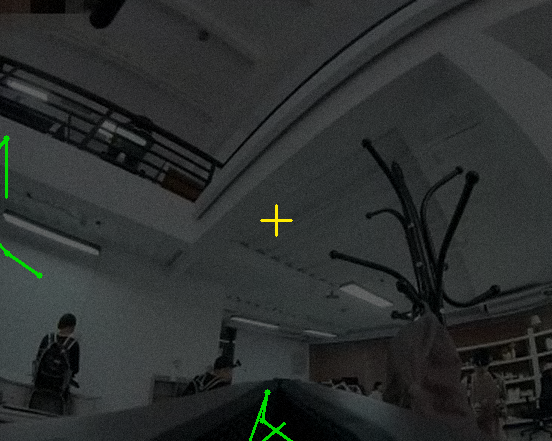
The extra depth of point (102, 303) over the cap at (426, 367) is 6.9 ft.
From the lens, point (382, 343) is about 12.4 ft away.
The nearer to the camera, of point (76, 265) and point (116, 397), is point (116, 397).
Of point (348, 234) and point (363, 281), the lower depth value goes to point (348, 234).
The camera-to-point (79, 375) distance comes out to 5.9 ft.
